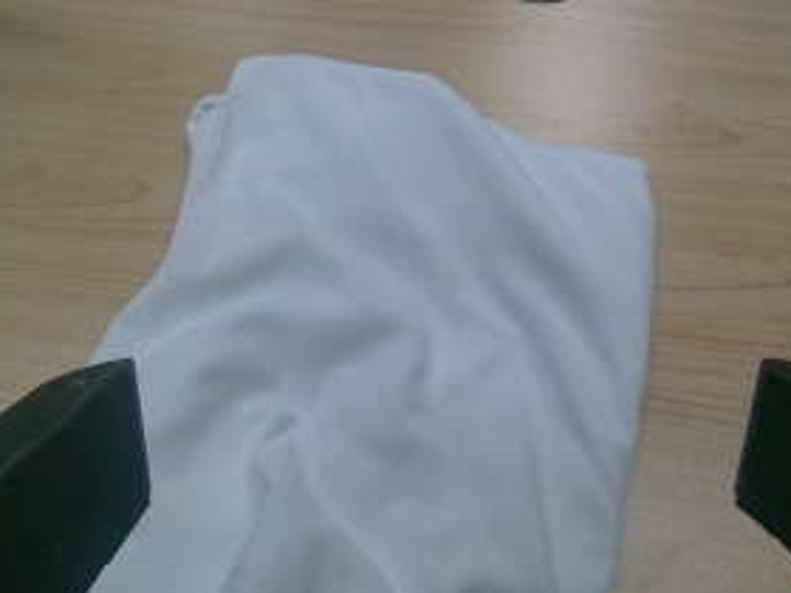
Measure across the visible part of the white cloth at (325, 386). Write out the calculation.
Physical size ≈ 15.0 cm
Edges: (98, 353), (637, 432)
Apparent size = √((637 - 98)² + (432 - 353)²) = 545 px
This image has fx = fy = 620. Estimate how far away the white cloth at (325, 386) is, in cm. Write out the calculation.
Depth = focal length × physical size / apparent size = 620 × 15.0 / 545 = 17.1 cm
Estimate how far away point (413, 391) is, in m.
0.168
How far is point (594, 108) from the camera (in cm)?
24.2
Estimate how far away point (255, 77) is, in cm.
21.1
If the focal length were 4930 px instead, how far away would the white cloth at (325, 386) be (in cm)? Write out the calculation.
Depth = focal length × physical size / apparent size = 4930 × 15.0 / 545 = 135.7 cm
